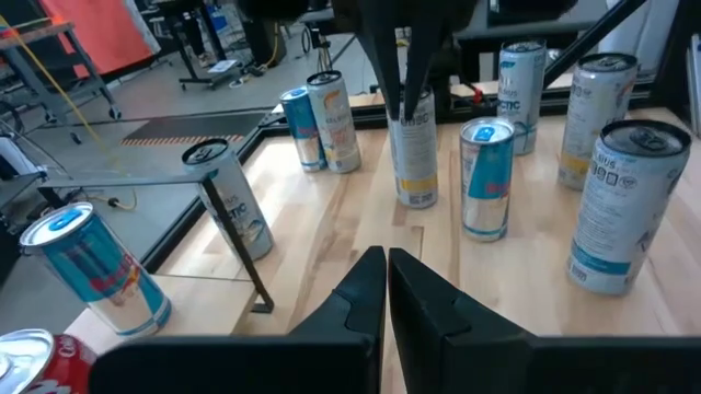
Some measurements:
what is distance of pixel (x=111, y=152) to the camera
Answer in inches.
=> 124.3in.
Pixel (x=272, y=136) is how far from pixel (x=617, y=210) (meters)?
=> 0.638m.
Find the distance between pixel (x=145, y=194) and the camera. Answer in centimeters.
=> 248.6cm.
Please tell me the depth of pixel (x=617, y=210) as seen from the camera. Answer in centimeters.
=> 27.4cm.
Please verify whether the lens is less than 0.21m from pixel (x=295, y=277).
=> No.
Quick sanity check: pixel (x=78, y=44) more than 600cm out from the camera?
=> No.
